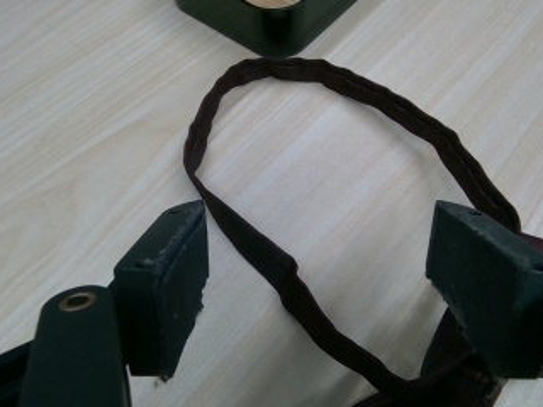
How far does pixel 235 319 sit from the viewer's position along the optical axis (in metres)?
0.144

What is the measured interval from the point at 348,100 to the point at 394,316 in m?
0.107

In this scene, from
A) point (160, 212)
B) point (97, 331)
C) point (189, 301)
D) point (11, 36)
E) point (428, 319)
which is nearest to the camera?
point (97, 331)

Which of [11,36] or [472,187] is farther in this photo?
[11,36]

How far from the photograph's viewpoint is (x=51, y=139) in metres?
0.189

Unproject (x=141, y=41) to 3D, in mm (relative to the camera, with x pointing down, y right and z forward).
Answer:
(-94, -75, 215)

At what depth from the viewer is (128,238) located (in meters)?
0.162

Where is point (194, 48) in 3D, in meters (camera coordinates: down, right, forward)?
(-0.088, -0.044, 0.210)

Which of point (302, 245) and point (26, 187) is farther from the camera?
point (26, 187)

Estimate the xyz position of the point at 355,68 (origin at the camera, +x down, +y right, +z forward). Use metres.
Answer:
(-0.072, 0.045, 0.195)

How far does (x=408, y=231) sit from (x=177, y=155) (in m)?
0.112

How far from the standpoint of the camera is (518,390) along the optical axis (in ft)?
0.362

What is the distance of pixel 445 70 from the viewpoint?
191 mm

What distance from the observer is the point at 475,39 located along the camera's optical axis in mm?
199

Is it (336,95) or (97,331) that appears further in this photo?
(336,95)

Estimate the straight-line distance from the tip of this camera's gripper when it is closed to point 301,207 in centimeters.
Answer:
5.0

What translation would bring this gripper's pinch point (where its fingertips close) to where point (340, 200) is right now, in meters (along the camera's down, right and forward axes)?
(-0.009, 0.016, 0.049)

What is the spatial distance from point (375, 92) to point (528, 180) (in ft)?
0.265

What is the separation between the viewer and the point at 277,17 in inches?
7.05

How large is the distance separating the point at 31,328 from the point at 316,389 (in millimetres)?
114

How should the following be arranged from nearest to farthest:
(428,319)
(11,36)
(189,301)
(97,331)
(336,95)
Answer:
1. (97,331)
2. (189,301)
3. (428,319)
4. (336,95)
5. (11,36)

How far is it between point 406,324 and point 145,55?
0.633ft

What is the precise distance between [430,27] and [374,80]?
5.4cm

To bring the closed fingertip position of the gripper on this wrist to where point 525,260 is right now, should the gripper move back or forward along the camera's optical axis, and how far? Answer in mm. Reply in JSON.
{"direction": "back", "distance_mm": 46}

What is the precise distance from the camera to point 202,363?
0.453 feet

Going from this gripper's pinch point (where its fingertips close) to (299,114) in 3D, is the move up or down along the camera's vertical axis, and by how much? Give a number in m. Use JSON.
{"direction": "up", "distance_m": 0.052}

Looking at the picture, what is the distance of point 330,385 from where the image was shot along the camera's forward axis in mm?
131
